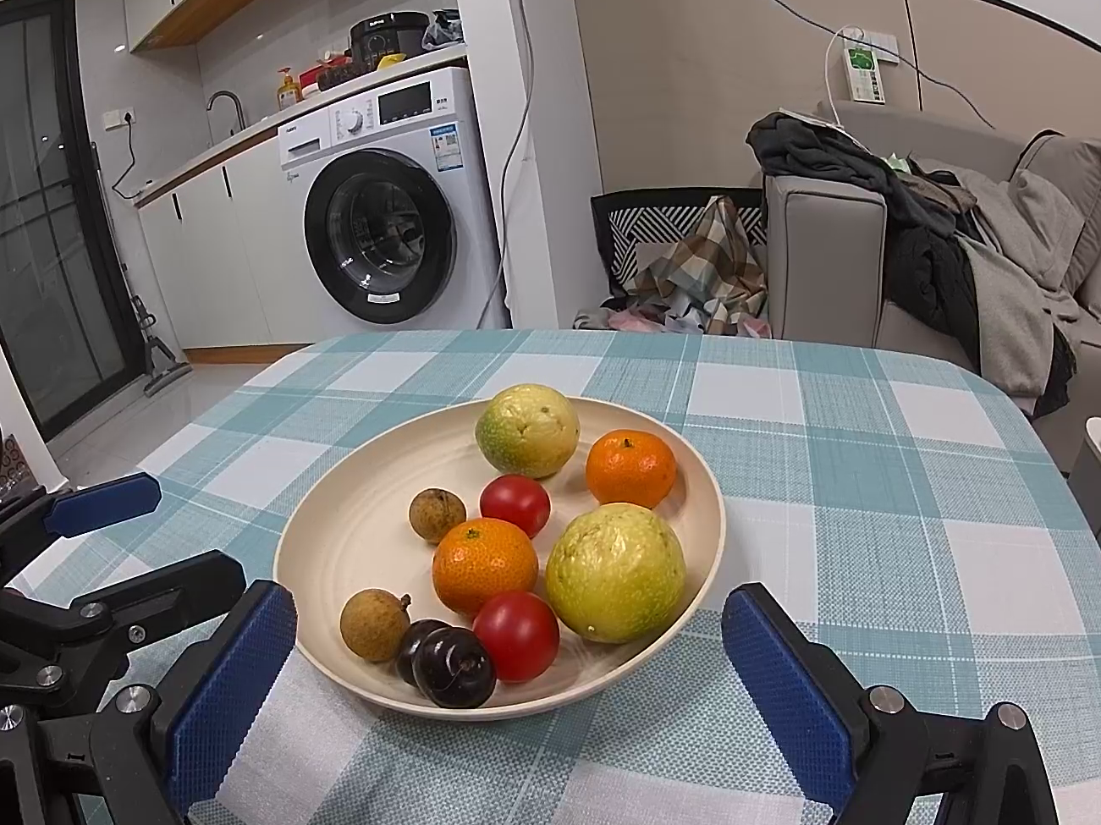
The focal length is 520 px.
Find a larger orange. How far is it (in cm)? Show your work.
Pixel: (487, 557)
Edge pixels: (434, 586), (529, 540)
Span in pixels = sqrt((529 - 434)^2 + (586 - 540)^2) = 106 px
Physical span ≈ 4.0 cm
Depth = focal length * physical span / span in pixels = 520 * 4.0 / 106 = 19.6 cm
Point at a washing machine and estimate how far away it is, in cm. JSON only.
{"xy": [383, 171], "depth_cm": 111.0}
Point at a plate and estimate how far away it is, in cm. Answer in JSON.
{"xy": [350, 538], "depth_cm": 25.2}
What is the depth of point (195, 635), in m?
0.21
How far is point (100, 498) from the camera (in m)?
0.17
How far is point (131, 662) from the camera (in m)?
0.20
